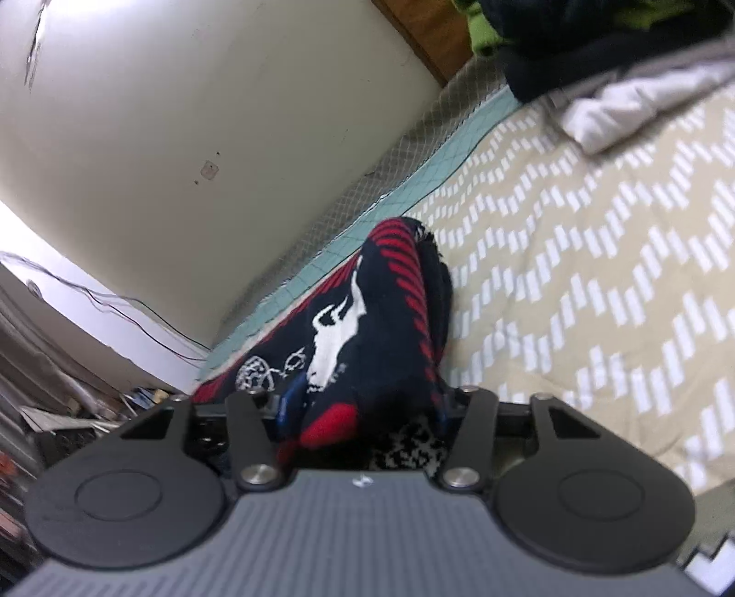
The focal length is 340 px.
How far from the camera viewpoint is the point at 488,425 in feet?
0.250

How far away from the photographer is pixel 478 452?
6.6cm

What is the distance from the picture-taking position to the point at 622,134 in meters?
0.119

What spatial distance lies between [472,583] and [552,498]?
0.022 m

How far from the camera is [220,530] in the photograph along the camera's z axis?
0.043 meters

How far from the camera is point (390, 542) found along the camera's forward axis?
0.148 ft

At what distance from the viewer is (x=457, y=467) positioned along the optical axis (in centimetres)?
6.1

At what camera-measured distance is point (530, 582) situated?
3.4cm

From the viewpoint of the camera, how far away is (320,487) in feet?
0.187

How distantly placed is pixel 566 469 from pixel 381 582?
4.2 centimetres

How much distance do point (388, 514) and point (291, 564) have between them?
0.018 meters

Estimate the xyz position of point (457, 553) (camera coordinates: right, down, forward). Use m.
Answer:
(0.013, 0.037, 0.042)

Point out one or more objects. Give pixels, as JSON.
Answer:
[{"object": "sweater", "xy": [367, 321]}]

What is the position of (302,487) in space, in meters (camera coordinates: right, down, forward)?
(-0.013, 0.033, 0.057)
